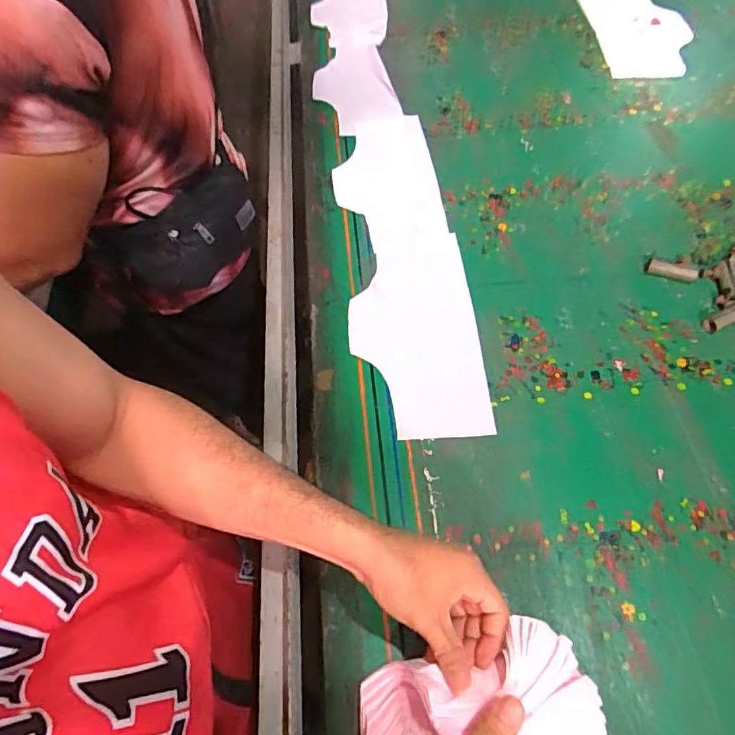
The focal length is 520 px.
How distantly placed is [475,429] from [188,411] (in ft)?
1.076

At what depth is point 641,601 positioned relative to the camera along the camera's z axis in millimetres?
504

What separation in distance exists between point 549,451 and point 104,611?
45.8 cm

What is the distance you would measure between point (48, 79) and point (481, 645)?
2.117 ft

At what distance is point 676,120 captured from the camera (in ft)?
2.896

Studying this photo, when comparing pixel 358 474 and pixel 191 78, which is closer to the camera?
pixel 358 474

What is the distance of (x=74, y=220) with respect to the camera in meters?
0.613

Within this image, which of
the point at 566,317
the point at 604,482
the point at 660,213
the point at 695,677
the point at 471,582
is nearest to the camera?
the point at 471,582

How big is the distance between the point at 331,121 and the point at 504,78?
33.2 cm

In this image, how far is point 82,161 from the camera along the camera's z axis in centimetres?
57.6

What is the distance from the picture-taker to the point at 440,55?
1.048 meters

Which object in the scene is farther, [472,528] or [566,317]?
[566,317]

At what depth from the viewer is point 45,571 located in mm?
242

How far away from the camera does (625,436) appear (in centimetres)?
59.1

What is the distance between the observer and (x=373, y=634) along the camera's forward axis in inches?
19.59

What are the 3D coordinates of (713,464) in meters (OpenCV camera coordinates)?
(0.379, 0.106, 0.569)

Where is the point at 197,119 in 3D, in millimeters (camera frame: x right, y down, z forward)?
(-235, -343, 719)

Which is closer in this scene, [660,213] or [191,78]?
[191,78]

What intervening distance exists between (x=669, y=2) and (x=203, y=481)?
127.8 centimetres

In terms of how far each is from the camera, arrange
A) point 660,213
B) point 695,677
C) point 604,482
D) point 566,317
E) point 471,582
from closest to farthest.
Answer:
point 471,582 → point 695,677 → point 604,482 → point 566,317 → point 660,213

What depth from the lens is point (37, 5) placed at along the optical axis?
1.588 feet

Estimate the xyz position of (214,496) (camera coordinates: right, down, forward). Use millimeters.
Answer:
(-122, 103, 416)

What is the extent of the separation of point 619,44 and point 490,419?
0.827 meters
